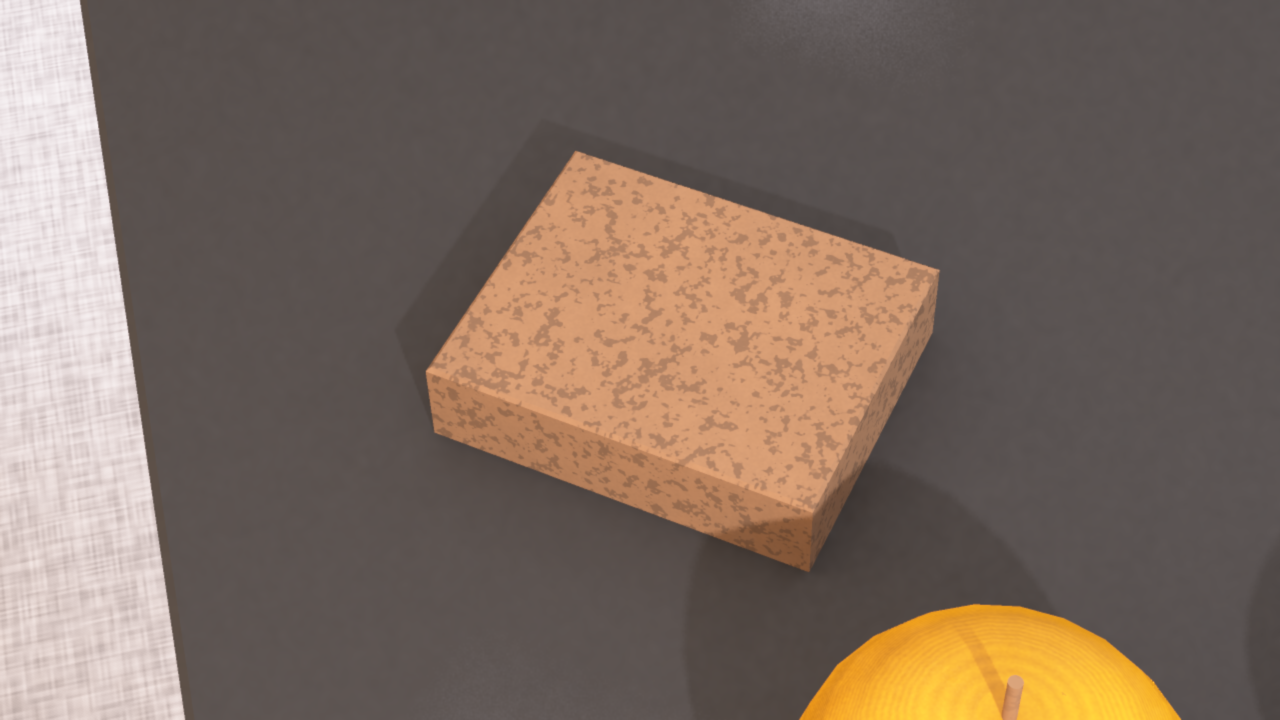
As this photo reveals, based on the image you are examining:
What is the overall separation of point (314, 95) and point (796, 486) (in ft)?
0.566

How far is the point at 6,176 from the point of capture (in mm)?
1696

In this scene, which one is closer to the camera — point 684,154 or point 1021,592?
point 1021,592

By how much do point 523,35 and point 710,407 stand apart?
141 millimetres

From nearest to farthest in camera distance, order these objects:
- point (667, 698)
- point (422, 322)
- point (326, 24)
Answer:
point (667, 698) < point (422, 322) < point (326, 24)

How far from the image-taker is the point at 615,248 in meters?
0.498

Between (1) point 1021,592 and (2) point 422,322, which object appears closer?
(1) point 1021,592

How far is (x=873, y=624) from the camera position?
1.519 feet

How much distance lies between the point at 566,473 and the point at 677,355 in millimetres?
33

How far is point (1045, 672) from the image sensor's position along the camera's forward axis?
0.380 meters

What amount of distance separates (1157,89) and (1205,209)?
0.039 meters

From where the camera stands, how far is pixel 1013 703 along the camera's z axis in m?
0.368

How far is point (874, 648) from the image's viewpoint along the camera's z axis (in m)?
0.395

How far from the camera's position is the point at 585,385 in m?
0.475

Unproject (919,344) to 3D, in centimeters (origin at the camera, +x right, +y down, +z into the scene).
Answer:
(5.9, -0.3, 50.0)

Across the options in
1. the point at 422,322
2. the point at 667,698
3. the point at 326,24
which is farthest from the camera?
the point at 326,24

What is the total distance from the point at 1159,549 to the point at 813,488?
7.3 cm

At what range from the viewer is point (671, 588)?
0.469m

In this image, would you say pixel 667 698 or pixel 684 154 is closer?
pixel 667 698

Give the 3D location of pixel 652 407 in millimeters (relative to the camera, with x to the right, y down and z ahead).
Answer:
(2, 9, 471)

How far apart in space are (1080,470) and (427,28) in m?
0.197

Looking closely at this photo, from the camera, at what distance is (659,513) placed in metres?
0.479

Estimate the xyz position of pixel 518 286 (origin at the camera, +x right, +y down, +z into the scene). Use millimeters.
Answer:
(-25, -15, 492)
